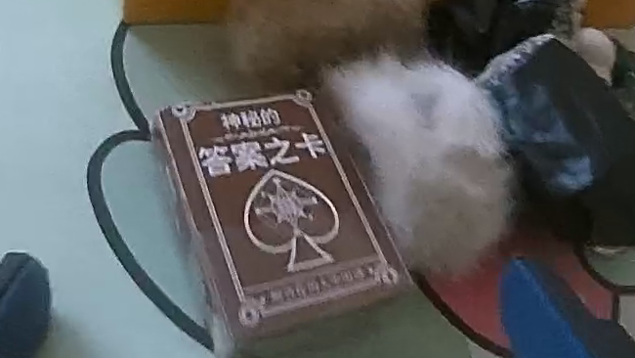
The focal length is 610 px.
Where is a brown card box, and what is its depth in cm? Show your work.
Position in the image: (281, 220)
Endpoints: (185, 241), (365, 186)
Size in pixels = √((365 - 185)² + (241 - 186)²) = 188 px
Physical size ≈ 3.9 cm
Distance from the camera = focal length · physical size / size in pixels = 610 · 3.9 / 188 = 12.7 cm
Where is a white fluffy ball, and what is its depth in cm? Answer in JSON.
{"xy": [433, 161], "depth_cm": 11.6}
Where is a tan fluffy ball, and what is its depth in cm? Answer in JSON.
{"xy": [325, 15], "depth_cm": 14.2}
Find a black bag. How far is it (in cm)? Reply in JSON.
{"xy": [570, 132], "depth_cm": 12.4}
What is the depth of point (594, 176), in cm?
11.7
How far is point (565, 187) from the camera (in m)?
0.119
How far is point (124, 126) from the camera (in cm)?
14.8
